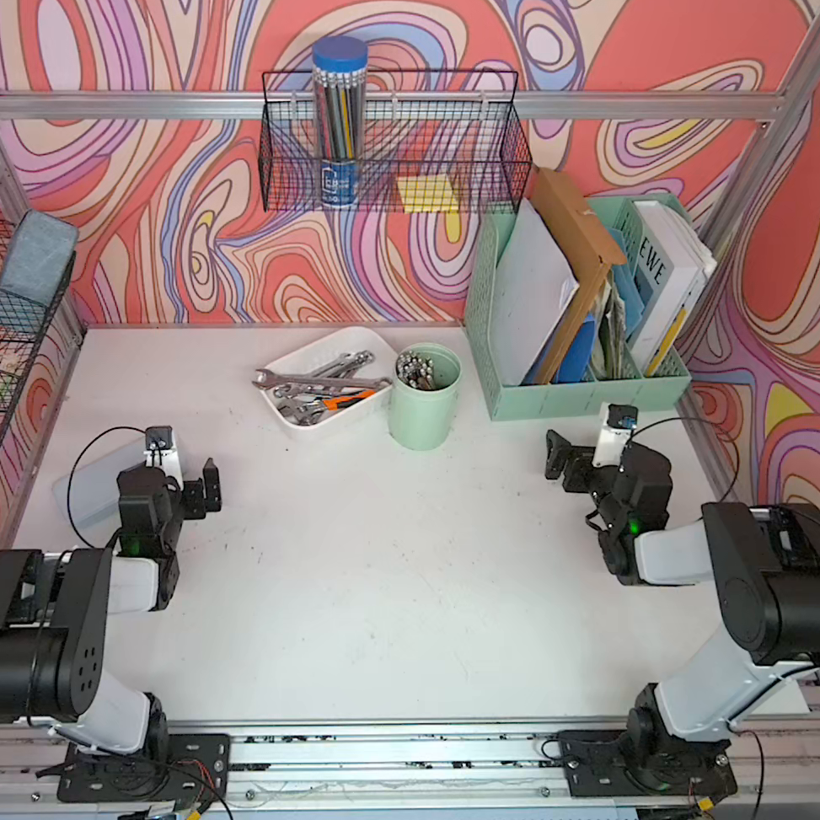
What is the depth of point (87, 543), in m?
0.717
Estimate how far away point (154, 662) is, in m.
0.832
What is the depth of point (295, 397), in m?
1.100
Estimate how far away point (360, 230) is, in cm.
111.1
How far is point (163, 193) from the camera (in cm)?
104.5
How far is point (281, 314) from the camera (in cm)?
124.8
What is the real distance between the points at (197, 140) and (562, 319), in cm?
63.5
